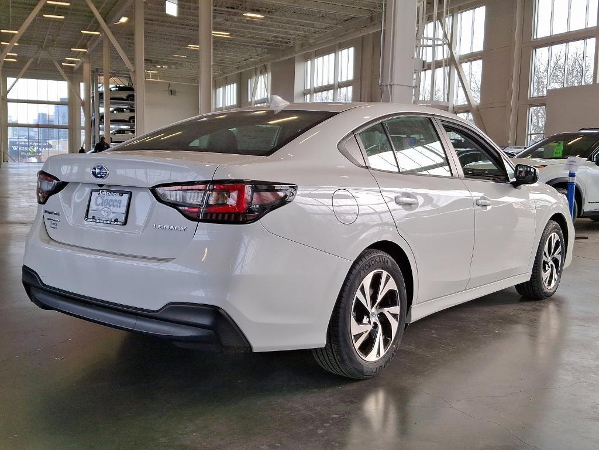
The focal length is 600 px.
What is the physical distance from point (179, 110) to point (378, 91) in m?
26.7

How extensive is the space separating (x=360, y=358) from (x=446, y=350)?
0.85m

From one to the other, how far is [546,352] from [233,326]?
212 cm

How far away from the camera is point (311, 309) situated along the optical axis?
2.61 metres

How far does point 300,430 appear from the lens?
8.03 feet

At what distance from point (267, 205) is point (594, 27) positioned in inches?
804

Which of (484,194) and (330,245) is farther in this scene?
(484,194)

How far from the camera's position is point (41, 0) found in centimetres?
2133

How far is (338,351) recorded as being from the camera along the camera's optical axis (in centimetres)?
279

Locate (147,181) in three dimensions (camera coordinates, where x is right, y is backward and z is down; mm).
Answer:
(-640, -2527, -184)

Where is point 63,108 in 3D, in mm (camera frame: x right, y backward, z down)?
(-19345, -49156, -9565)

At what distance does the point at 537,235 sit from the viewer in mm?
4477

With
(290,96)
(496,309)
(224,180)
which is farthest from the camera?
(290,96)

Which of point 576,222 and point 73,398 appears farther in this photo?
point 576,222

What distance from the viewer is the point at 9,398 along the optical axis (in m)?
2.70

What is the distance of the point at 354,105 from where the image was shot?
3377 millimetres

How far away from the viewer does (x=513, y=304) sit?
471 cm

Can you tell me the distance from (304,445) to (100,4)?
28.3 meters

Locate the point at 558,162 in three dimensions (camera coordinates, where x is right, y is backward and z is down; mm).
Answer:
(4174, -9672, -1005)

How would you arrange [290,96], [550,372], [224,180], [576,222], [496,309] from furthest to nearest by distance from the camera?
[290,96]
[576,222]
[496,309]
[550,372]
[224,180]

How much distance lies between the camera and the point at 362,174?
2936 mm

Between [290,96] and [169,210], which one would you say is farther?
[290,96]

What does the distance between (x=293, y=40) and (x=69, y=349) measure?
31288mm
